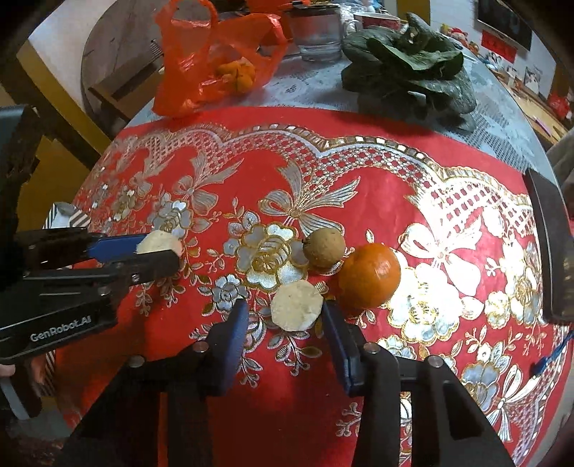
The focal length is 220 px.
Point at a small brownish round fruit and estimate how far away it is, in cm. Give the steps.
Pixel: (323, 247)
Edge pixels: (306, 258), (343, 237)
Apparent size = sqrt((343 - 306)^2 + (258 - 237)^2) = 43 px
True size: about 2.4 cm
Distance = focal length * true size / apparent size = 220 * 2.4 / 43 = 12.3 cm
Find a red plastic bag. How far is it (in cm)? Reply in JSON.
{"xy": [184, 80], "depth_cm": 17.8}
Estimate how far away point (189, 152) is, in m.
0.224
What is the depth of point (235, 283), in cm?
14.8
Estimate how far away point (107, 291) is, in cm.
7.5
